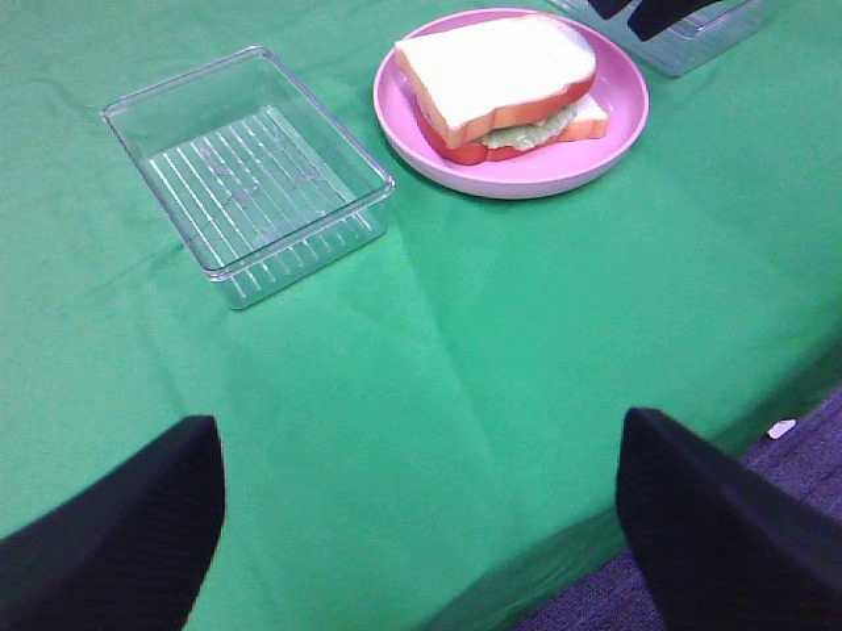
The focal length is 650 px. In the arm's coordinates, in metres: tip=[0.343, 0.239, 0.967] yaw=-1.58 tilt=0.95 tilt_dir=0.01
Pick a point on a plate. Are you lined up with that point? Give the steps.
Plate: at (559, 167)
Where the gripper would land if lowered straight down: (419, 623)
Offset right in the image ~ 0.105 m
Offset up in the image ~ 0.307 m
Image right, in the arm's axes = (cos(yaw), sin(yaw)) = (cos(-1.58), sin(-1.58)) = (-0.009, -1.000)
Image up, in the arm's axes = (-sin(yaw), cos(yaw)) = (1.000, -0.009)
Move = offset right * image right + offset up * image up = 0.105 * (-0.009, -1.000) + 0.307 * (1.000, -0.009) = (0.306, -0.108) m
Goal = tip + move = (0.343, 0.239) + (0.306, -0.108) = (0.649, 0.131) m
Length of the move = sqrt(0.306**2 + (-0.108)**2) = 0.324 m
Lined up (within 0.02 m)? 0.324 >= 0.02, so no
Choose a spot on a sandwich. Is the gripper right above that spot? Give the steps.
Sandwich: at (501, 86)
Where the gripper would land if lowered straight down: (419, 623)
Offset right in the image ~ 0.060 m
Offset up in the image ~ 0.345 m
Image right, in the arm's axes = (cos(yaw), sin(yaw)) = (cos(-1.58), sin(-1.58)) = (-0.009, -1.000)
Image up, in the arm's axes = (-sin(yaw), cos(yaw)) = (1.000, -0.009)
Move = offset right * image right + offset up * image up = 0.060 * (-0.009, -1.000) + 0.345 * (1.000, -0.009) = (0.344, -0.063) m
Goal = tip + move = (0.343, 0.239) + (0.344, -0.063) = (0.687, 0.176) m
Length of the move = sqrt(0.344**2 + (-0.063)**2) = 0.350 m
Lined up (within 0.02 m)? 0.350 >= 0.02, so no
